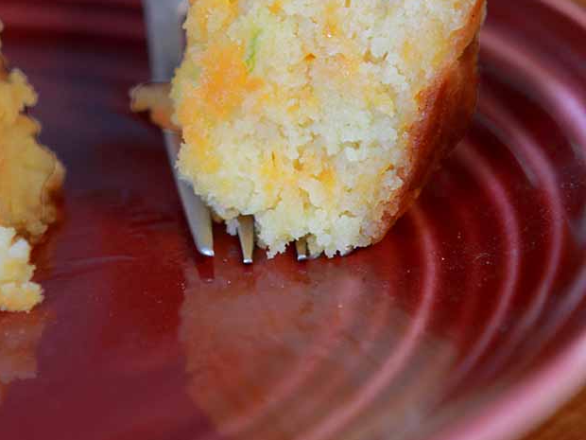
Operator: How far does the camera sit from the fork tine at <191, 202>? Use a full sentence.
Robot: The image puts the fork tine at <191, 202> at a depth of 273 mm.
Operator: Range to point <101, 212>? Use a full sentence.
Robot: Point <101, 212> appears at a camera distance of 277 mm.
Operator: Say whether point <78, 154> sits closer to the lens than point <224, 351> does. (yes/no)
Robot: no
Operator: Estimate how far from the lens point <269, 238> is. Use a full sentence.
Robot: The range from the camera to point <269, 238> is 265 mm.
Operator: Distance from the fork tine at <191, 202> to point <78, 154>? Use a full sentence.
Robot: The distance separating point <78, 154> and the fork tine at <191, 202> is roughly 29 mm.
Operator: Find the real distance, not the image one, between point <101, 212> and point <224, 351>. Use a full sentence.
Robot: Point <101, 212> and point <224, 351> sit about 41 mm from each other.
